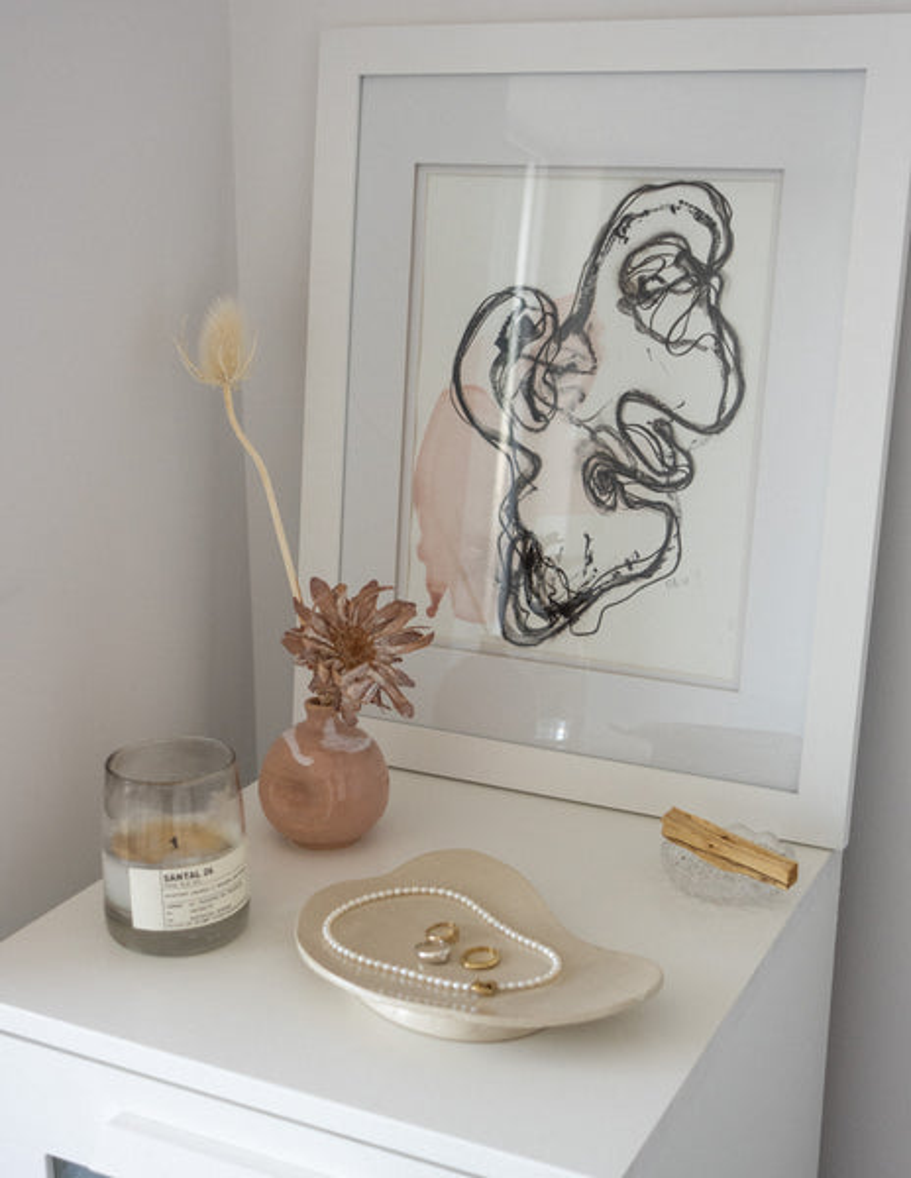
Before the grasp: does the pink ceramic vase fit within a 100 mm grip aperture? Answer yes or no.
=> Yes
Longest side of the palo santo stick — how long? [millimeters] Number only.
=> 91
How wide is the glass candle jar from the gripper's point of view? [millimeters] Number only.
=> 83
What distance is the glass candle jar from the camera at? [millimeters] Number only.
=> 1122
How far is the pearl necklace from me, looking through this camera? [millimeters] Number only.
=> 1074
